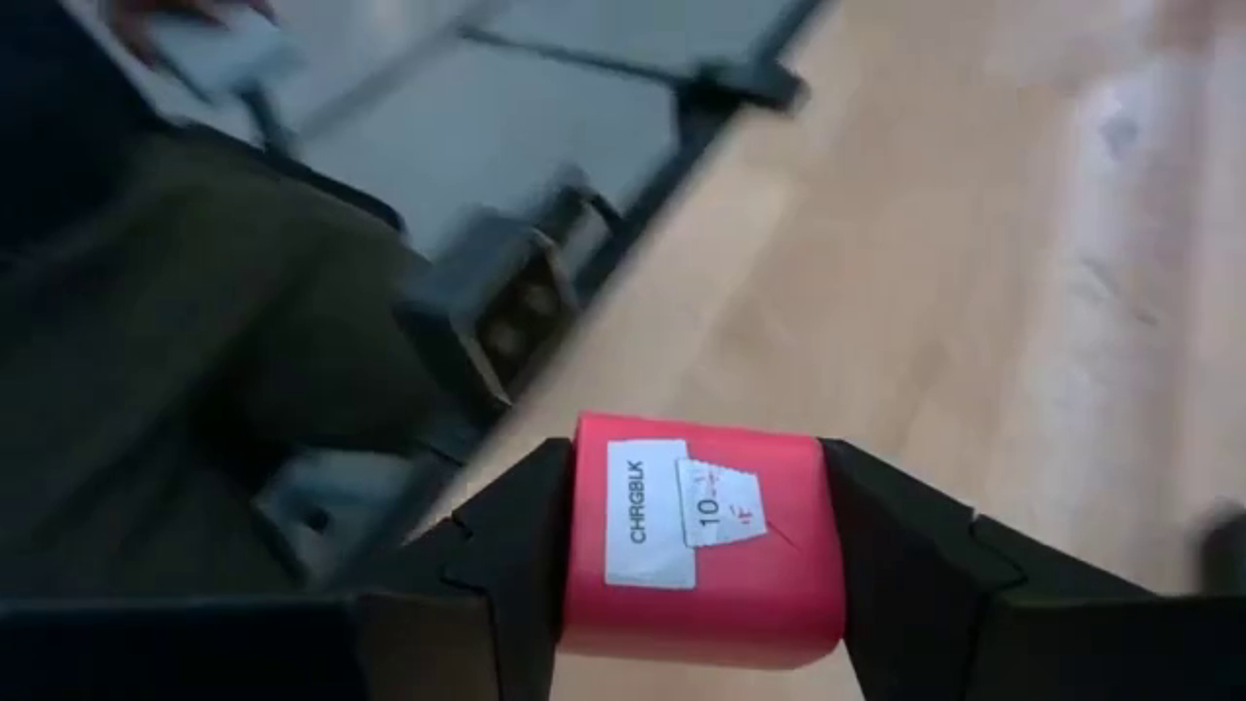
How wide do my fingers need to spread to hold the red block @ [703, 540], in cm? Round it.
About 4 centimetres
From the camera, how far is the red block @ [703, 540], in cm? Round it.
About 8 centimetres
